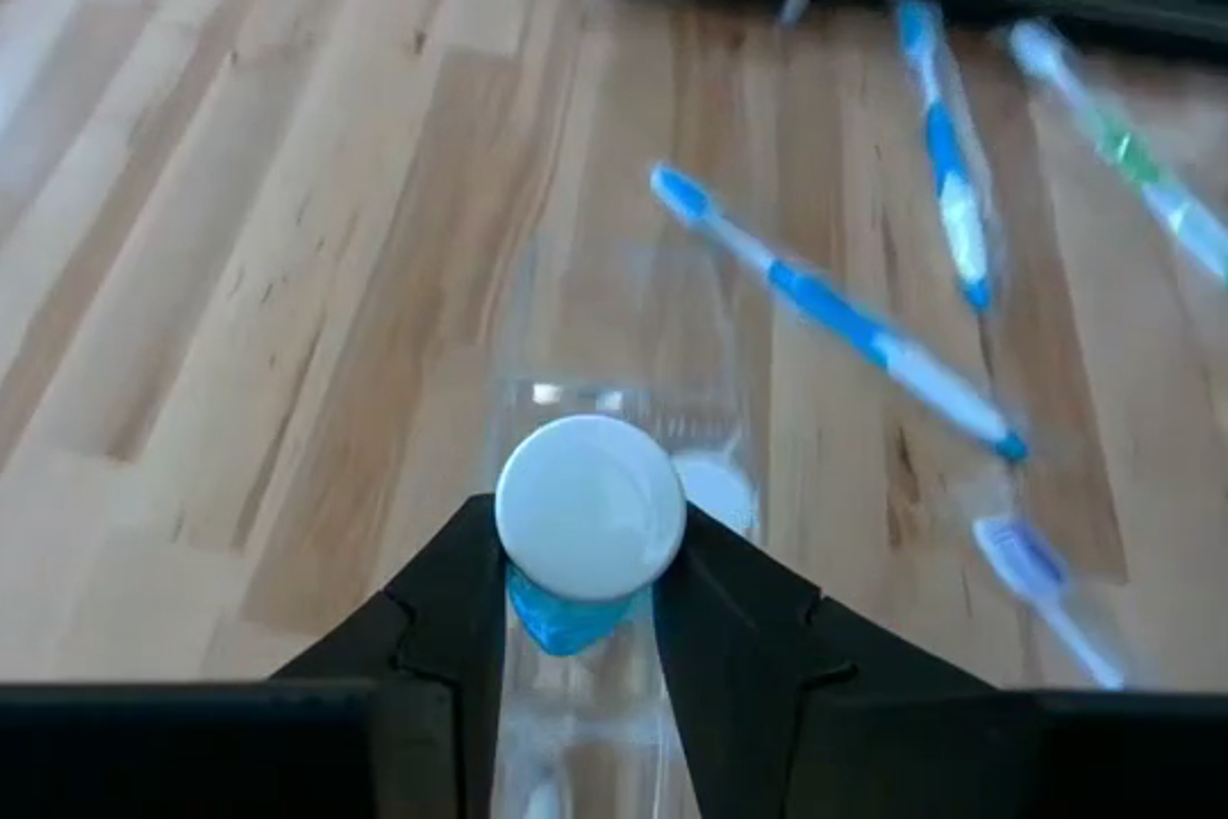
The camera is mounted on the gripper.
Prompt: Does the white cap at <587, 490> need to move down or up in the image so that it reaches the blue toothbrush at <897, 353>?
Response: up

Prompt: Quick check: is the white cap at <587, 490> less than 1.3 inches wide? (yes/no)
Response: yes

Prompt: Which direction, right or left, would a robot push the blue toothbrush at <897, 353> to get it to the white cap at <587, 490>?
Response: left

